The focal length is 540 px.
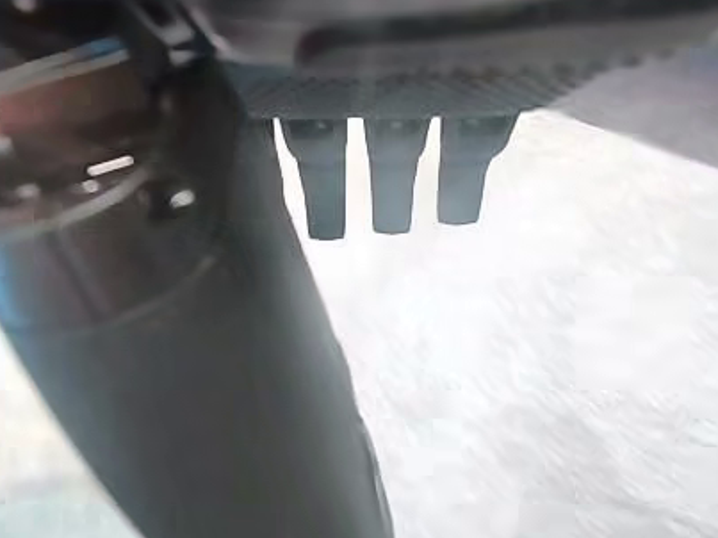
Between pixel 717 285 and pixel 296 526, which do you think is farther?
pixel 717 285

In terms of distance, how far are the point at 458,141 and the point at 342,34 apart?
5.6cm

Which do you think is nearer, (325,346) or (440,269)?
(325,346)

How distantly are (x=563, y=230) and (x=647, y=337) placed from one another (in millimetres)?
163

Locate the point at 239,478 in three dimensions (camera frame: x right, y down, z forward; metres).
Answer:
(-0.017, 0.030, 0.075)

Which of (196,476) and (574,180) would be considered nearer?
(196,476)

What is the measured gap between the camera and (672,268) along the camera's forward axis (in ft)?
1.947

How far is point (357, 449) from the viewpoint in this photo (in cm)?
8.5

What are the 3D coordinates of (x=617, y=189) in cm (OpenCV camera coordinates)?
(31.8, -9.7, 66.6)

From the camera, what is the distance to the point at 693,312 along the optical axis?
22.15 inches

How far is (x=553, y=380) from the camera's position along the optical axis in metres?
0.586

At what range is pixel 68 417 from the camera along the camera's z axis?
0.066 metres

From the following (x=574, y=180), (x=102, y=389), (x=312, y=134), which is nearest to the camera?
(x=102, y=389)

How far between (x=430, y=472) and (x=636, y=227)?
0.370 metres

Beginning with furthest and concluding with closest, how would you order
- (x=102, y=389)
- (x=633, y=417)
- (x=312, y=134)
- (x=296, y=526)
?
1. (x=633, y=417)
2. (x=312, y=134)
3. (x=296, y=526)
4. (x=102, y=389)

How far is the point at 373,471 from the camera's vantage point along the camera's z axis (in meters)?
0.093

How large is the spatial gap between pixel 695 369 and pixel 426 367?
277 mm

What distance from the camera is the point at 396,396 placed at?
0.651 meters

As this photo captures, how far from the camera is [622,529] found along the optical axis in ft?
1.646

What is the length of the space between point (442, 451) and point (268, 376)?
571 mm

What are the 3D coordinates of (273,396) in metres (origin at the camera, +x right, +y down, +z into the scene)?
(-0.011, 0.017, 0.070)

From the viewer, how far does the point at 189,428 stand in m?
0.068
